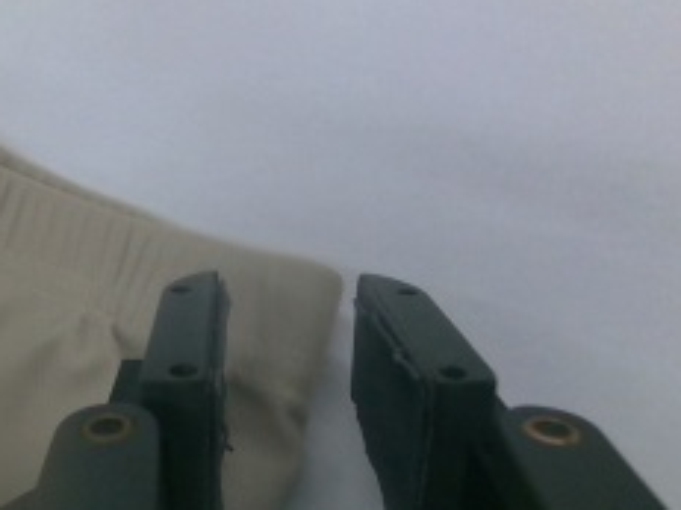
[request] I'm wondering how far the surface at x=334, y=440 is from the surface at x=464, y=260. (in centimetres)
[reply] roughly 5.7 centimetres
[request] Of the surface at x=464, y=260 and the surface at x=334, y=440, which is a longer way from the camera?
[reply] the surface at x=464, y=260
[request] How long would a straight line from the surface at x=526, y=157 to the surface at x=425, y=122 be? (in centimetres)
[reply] roughly 2.4 centimetres
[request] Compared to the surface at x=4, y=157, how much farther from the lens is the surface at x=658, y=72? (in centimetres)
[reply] roughly 2.6 centimetres
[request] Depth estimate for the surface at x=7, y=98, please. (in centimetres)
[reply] roughly 16.1 centimetres
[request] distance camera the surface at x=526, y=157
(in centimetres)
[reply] roughly 15.4 centimetres
